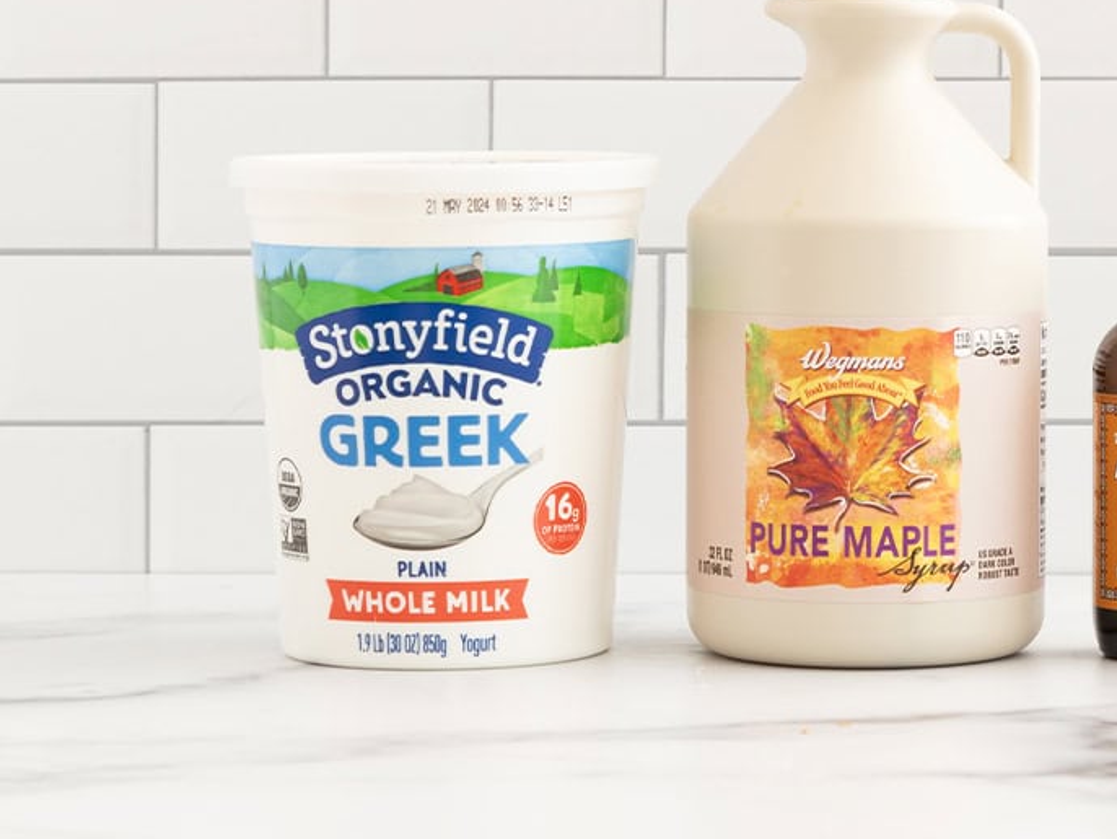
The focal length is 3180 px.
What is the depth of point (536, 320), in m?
0.871
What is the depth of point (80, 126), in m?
1.069
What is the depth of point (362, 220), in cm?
86.1
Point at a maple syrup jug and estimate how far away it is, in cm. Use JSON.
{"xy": [871, 344], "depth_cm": 85.7}
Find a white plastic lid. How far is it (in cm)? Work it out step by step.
Location: (445, 170)
Endpoints: (230, 175), (655, 170)
Size in pixels = √((655 − 230)² + (175 − 170)²) = 425 px
Real size ≈ 11.6 cm
Depth = focal length × real size ÷ size in pixels = 3180 × 11.6 ÷ 425 = 86.8 cm
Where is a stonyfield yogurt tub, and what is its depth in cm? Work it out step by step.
Location: (442, 398)
Endpoints: (442, 157), (446, 665)
Size in pixels = √((446 − 442)² + (665 − 157)²) = 508 px
Real size ≈ 13.9 cm
Depth = focal length × real size ÷ size in pixels = 3180 × 13.9 ÷ 508 = 87.0 cm
